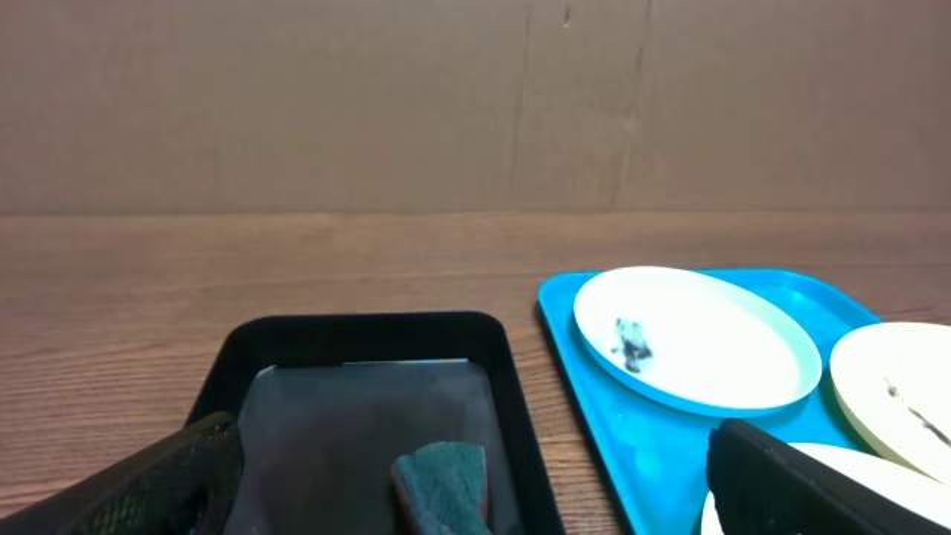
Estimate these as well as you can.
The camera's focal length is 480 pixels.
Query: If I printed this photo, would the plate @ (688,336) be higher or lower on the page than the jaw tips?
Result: In the photo, the plate @ (688,336) appears higher than the jaw tips.
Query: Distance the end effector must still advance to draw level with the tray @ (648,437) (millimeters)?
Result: 166 mm along the approach axis.
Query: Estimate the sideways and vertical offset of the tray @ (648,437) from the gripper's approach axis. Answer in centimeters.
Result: Move 11.3 cm right and 16.7 cm down.
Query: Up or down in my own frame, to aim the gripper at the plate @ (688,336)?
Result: Shift down.
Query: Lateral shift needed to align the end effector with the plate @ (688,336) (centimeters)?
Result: Approximately 18.1 cm right.
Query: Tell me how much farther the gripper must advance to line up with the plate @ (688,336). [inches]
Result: The plate @ (688,336): 10.8 in.
